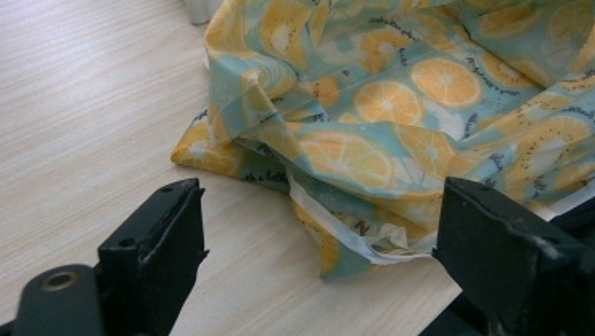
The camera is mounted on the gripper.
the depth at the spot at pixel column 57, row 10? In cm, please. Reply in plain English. 27.6 cm, roughly.
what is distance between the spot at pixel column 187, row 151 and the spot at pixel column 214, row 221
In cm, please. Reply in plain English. roughly 4.4 cm
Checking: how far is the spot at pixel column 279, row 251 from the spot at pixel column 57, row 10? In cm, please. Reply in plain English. ~26.8 cm
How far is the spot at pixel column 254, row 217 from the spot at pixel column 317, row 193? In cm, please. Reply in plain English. About 3.8 cm, straight-line.
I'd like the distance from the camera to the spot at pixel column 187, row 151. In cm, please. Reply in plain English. Approximately 19.8 cm.
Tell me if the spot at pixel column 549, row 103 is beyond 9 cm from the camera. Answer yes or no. yes
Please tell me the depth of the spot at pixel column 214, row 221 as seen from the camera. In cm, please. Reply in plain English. The camera is 18.5 cm from the spot at pixel column 214, row 221.
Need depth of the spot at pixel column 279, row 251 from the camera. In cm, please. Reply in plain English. Close to 17.9 cm.
